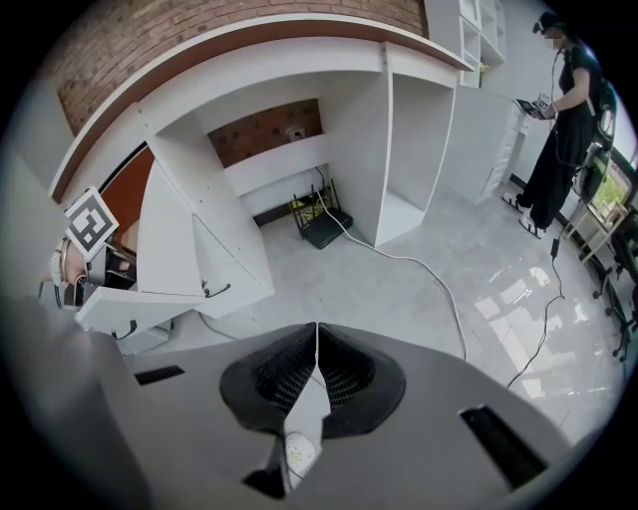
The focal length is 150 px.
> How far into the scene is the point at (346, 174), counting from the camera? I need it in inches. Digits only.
24.7
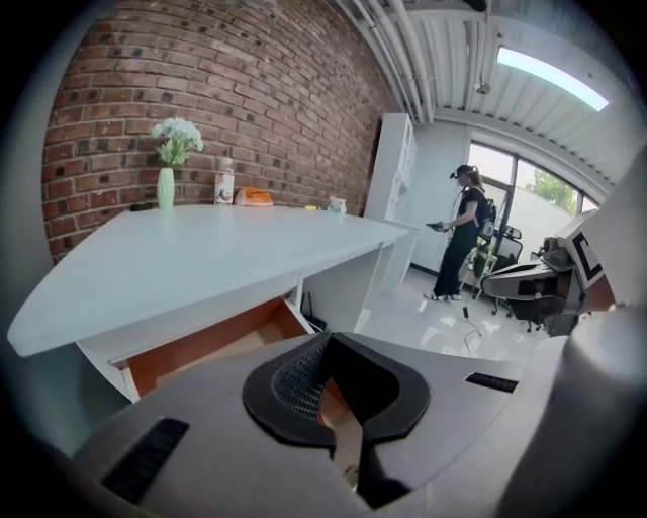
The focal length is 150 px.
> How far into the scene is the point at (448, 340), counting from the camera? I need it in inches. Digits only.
39.5
